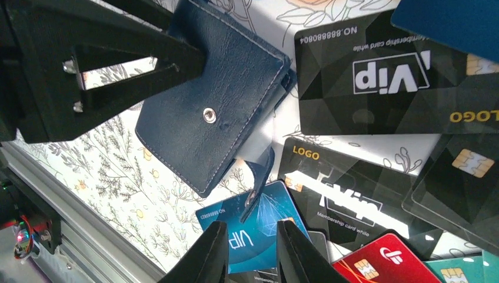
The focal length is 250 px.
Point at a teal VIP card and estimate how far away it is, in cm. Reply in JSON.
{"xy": [252, 234], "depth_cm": 17.3}
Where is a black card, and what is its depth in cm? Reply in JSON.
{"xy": [385, 82], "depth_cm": 11.3}
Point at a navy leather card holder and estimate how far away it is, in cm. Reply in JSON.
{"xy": [246, 79], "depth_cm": 13.2}
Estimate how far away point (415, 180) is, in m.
0.118
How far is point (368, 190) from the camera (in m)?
0.130
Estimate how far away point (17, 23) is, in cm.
7.9
